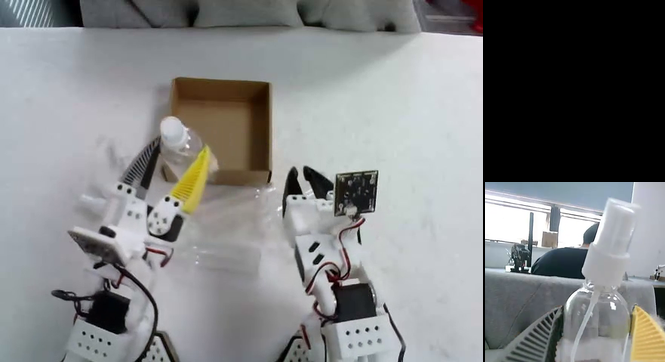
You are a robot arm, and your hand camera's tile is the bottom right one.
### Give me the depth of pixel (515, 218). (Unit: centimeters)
I'd estimate 254.1 centimeters.

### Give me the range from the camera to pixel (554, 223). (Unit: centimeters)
Roughly 267.8 centimeters from the viewpoint.

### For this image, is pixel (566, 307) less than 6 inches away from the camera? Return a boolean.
True

